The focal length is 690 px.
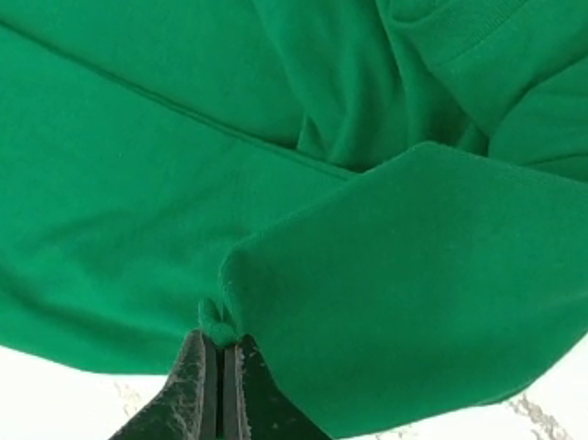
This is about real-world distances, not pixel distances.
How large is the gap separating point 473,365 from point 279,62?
0.14 meters

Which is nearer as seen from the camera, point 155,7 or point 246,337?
point 246,337

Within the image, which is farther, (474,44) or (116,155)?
(116,155)

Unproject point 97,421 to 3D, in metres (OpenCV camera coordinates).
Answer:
(-0.091, 0.094, 0.308)

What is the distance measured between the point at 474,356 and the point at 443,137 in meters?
0.08

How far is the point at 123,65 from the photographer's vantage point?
29.3 cm

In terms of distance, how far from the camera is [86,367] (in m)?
0.29

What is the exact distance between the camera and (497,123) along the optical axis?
10.08 inches

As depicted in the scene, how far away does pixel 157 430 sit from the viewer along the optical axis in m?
0.09

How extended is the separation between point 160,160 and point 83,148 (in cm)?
3.6

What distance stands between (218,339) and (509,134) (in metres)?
0.15

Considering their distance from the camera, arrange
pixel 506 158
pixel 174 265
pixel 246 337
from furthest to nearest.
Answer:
pixel 174 265, pixel 506 158, pixel 246 337

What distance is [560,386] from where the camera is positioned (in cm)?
27.2

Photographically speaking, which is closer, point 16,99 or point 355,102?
point 355,102

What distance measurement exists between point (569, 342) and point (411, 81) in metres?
0.11

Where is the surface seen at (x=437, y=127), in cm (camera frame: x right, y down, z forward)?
(5.3, -3.4, 26.1)

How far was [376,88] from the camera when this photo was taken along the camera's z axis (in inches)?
10.37

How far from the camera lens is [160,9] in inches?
11.39

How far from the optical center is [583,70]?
0.795 feet

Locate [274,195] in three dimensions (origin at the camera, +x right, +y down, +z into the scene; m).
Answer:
(-0.008, -0.010, 0.277)

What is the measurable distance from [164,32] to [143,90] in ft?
0.09

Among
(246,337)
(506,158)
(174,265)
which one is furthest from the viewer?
(174,265)

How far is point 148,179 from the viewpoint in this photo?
29.3 cm
